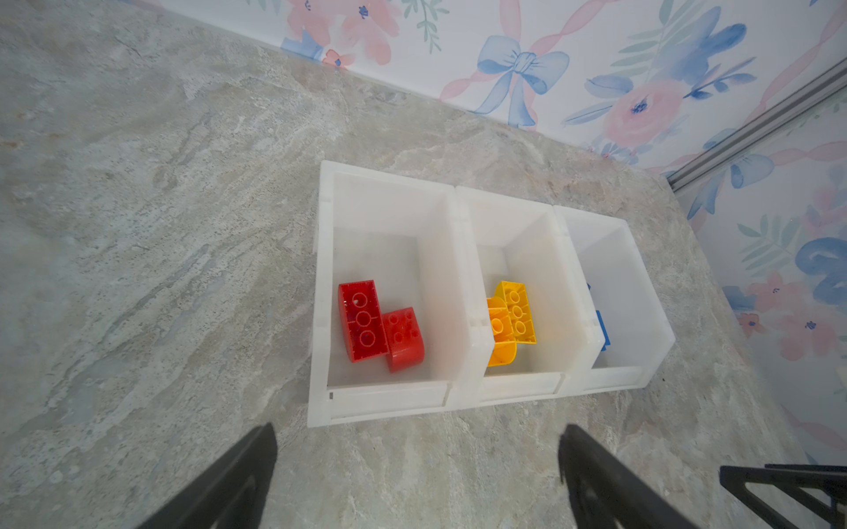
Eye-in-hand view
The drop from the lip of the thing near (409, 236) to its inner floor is 7.8 centimeters.
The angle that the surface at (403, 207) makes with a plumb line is 1°.
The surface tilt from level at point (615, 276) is 88°.
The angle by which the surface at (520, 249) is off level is 87°.
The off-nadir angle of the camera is 35°.
